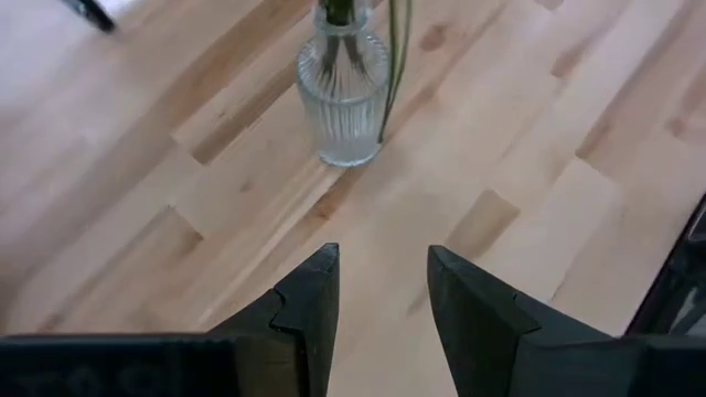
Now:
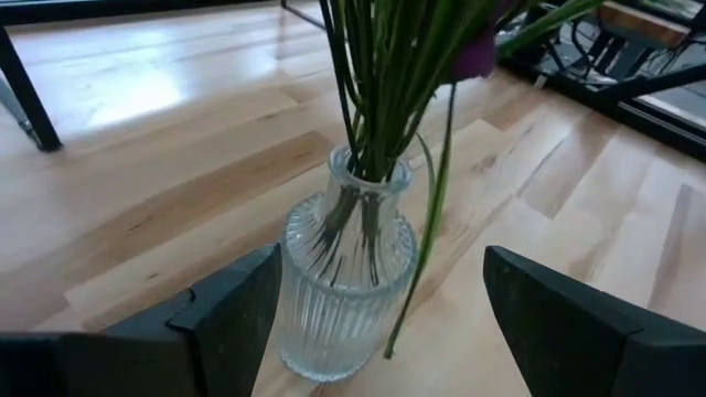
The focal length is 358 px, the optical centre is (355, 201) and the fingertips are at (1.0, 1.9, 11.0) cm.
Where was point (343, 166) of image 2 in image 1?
[323, 20]
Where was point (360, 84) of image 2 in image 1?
out of view
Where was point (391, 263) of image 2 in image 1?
[376, 74]
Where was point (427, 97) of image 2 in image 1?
out of view
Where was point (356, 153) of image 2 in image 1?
[328, 9]
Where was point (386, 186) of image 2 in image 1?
[354, 25]
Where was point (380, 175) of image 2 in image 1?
[348, 18]
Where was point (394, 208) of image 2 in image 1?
[367, 34]
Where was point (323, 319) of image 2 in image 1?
[341, 123]
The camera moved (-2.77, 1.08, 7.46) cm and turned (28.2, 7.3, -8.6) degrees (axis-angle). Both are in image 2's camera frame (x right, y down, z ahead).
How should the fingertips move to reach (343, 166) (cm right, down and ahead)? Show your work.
In image 1: (323, 20)
Lens distortion: small
With the camera's turn undone = (323, 20) rotated by (-28.2, -7.3, 8.6) degrees = (294, 202)
Shift in x = 294 - 343 = -49 px
Pixels from centre = 294 - 355 = -61 px
Depth = (focal length · move right - pixels from centre · move ahead) / shift = (358 · (-2.77) - (-61) · 7.46) / (-49) = (-991.66 - (-455.06)) / (-49) = -536.6 / (-49) = 11.0 cm
Right of the camera = (x - centre x) · depth / focal length = (343 - 355) · 11.0 / 358 = -0.4 cm
Down from the camera = (y - centre y) · depth / focal length = (166 - 201) · 11.0 / 358 = -1.1 cm
Offset = (right, down, depth) - fingertips = (-0.4, -1.1, 11.0) - (1.0, 1.9, 11.0) = (-1.4, -3.0, 0.0) cm
Between the fingers? no
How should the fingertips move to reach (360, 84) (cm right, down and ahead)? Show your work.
In image 1: out of view, so can't triangulate
Depth by eye ≈ 9.2 cm
Right of the camera = (x - centre x) · depth / focal length = (360 - 355) · 9.2 / 358 = 0.1 cm
Down from the camera = (y - centre y) · depth / focal length = (84 - 201) · 9.2 / 358 = -3.0 cm
Offset = (right, down, depth) - fingertips = (0.1, -3.0, 9.2) - (1.0, 1.9, 11.0) = (-0.9, -4.9, -1.8) cm
Between the fingers? no
